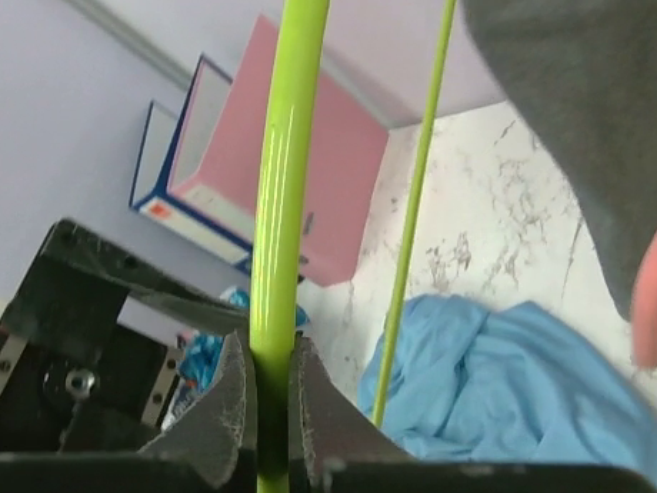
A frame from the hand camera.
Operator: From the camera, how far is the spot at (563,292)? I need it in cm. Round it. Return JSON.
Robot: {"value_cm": 65}
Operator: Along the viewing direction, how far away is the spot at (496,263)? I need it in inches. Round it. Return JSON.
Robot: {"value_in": 29}
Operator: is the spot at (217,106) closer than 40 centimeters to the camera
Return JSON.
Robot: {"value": false}
